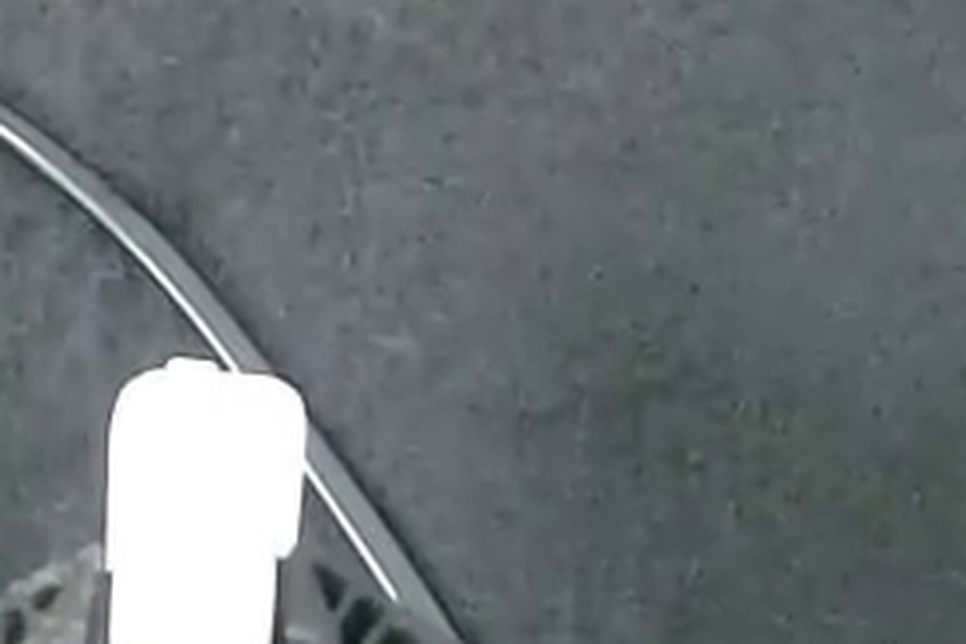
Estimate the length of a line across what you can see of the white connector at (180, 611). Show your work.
True span ≈ 1.3 cm
Edges: (111, 607), (276, 618)
Apparent span = sqrt((276 - 111)^2 + (618 - 607)^2) = 165 px
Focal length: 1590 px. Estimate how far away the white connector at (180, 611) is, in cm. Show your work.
Depth = focal length * true span / apparent span = 1590 * 1.3 / 165 = 12.5 cm
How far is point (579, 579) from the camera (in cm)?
18.2
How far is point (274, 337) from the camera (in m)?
0.190
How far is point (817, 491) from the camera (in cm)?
18.1
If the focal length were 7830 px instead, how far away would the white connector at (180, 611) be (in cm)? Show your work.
Depth = focal length * true span / apparent span = 7830 * 1.3 / 165 = 61.7 cm
